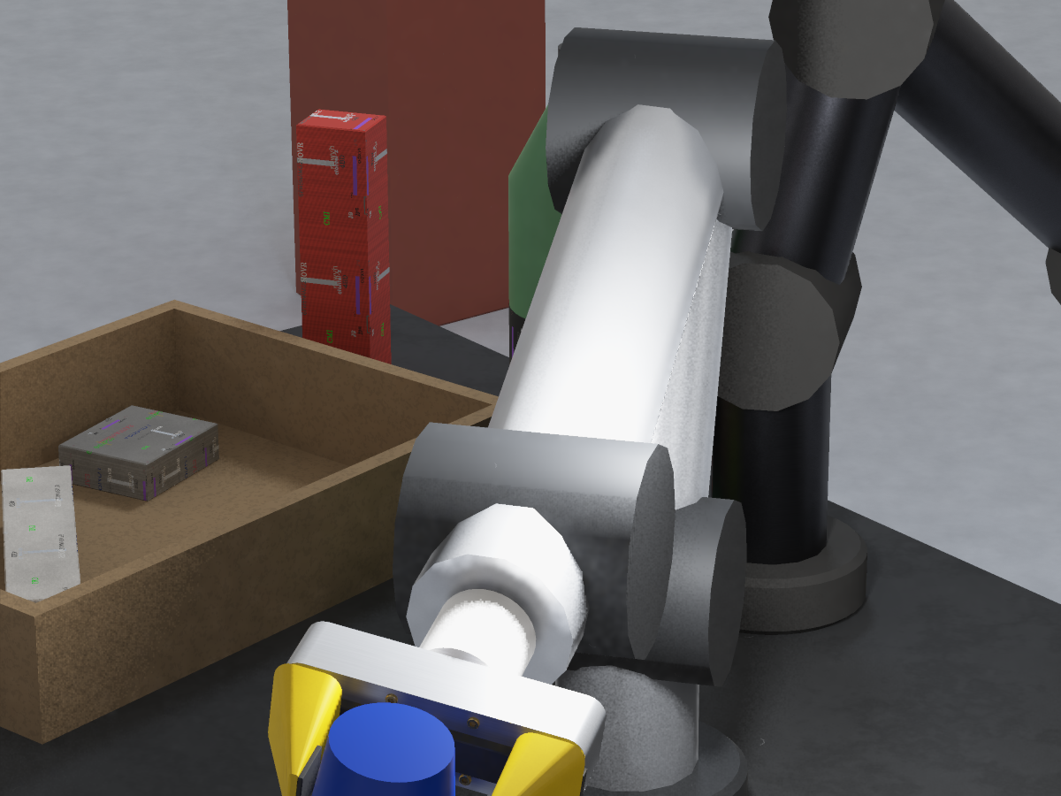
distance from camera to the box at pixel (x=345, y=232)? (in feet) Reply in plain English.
I'd estimate 7.4ft.
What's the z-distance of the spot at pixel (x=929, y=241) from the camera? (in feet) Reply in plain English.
Looks like 16.4ft.
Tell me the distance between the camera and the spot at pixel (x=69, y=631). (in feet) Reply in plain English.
It's roughly 6.0ft from the lens.
